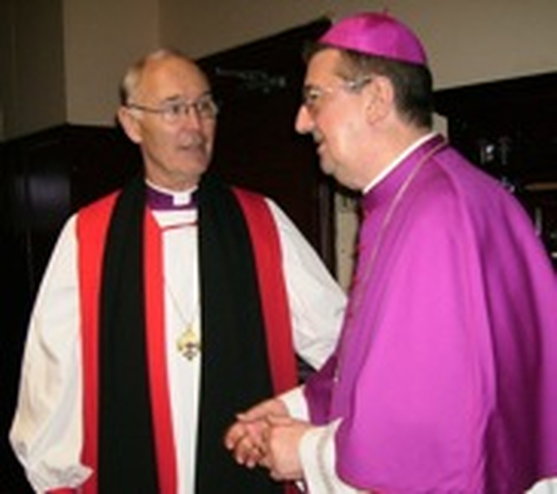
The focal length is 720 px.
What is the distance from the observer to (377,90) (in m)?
1.54

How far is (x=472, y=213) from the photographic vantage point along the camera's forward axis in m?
1.42

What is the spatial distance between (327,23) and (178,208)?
5.69 feet

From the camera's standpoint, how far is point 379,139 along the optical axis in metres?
1.56

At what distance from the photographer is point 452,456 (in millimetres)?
1303

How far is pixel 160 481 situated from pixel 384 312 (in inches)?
44.9

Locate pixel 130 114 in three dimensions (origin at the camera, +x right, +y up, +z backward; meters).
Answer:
(-0.49, 0.43, -2.37)

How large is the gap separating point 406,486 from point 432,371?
0.71ft

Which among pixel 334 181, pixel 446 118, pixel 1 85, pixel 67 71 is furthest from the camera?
pixel 1 85

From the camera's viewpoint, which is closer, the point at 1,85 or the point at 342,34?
the point at 342,34

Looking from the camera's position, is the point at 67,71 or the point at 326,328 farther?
the point at 67,71

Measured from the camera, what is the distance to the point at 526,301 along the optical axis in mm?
1521

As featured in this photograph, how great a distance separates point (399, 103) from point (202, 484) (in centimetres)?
126

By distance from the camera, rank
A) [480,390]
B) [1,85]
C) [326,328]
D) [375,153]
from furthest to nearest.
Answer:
[1,85] > [326,328] > [375,153] > [480,390]

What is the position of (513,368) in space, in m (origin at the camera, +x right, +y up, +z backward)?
(0.46, -0.24, -1.43)

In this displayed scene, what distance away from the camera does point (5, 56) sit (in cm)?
568

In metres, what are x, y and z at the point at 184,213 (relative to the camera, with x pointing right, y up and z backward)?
(-0.31, 0.11, -2.40)

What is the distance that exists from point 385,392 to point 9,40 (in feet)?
17.0

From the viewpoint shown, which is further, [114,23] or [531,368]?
[114,23]

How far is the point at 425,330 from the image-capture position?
1.34 m

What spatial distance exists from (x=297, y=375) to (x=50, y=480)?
0.80 meters

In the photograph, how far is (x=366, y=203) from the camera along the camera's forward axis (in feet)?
5.59

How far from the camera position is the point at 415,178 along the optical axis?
1.54 metres
